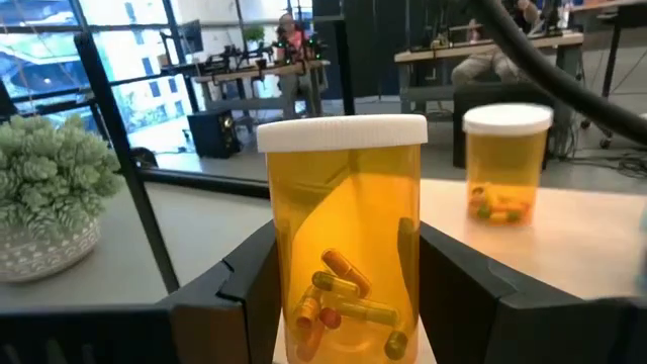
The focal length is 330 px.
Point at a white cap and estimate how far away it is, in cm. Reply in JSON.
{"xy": [338, 132], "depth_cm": 7.3}
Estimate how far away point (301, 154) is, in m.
0.077
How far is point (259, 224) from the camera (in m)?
0.339
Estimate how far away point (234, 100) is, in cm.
327.0
